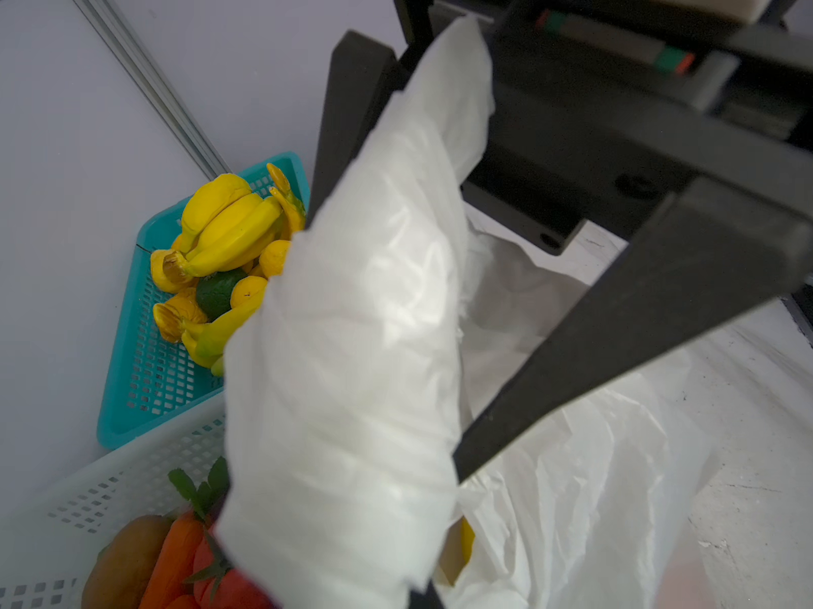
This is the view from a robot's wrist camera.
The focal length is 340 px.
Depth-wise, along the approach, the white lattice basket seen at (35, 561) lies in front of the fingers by 4.7 inches.
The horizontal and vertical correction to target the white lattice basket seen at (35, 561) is 12.1 inches to the left and 9.7 inches down.
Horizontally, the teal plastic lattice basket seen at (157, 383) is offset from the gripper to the left.
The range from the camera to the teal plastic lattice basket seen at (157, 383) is 15.7 inches.
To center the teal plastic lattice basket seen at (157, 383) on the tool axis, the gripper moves 10.1 inches to the left and 6.8 inches down.
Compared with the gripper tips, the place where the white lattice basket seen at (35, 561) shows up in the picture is lower.
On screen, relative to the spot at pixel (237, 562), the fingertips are higher.
